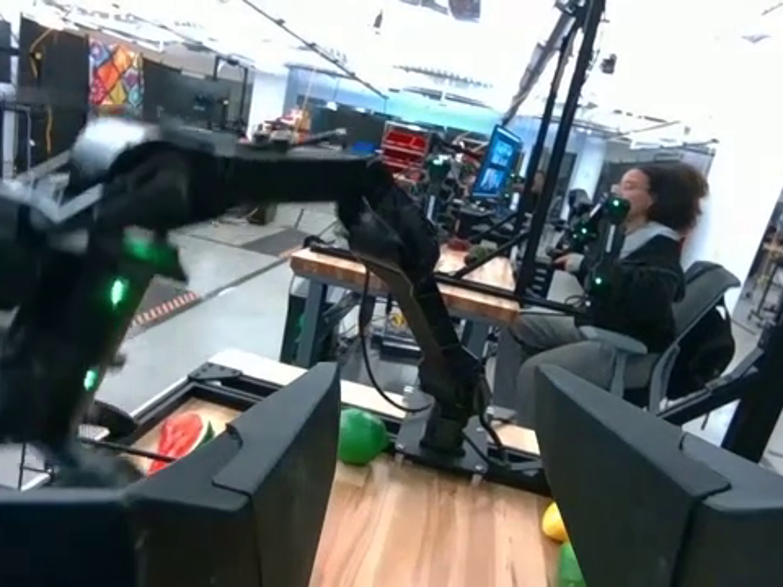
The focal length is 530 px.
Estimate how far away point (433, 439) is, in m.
0.734
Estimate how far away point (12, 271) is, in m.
0.281
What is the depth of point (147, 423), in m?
0.672
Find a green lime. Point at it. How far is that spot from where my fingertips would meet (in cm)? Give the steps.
Where the fingertips would meet: at (447, 390), depth ≈ 11.0 cm
Green lime: at (364, 434), depth ≈ 68.0 cm
Forward = object depth - fingertip depth = 68.0 - 11.0 = 57.0 cm
Right of the fingertips ≈ -5.3 cm
Down from the fingertips ≈ 15.7 cm
Total distance = √(forward² + right² + down²) = √(57.0² + (-5.3)² + 15.7²) = 59.4 cm
